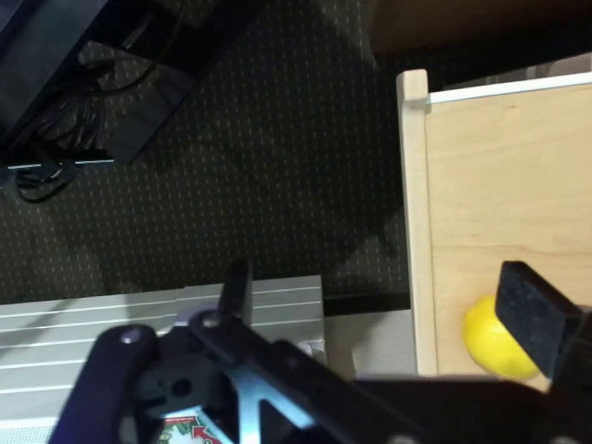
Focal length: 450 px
For the lemon @ (489, 341) versus the point at (115, 176), the deeper object is the point at (115, 176).
The camera sees the point at (164, 198) at a depth of 115 centimetres.
Relative to the camera, the point at (555, 200) sits at a depth of 39 centimetres.
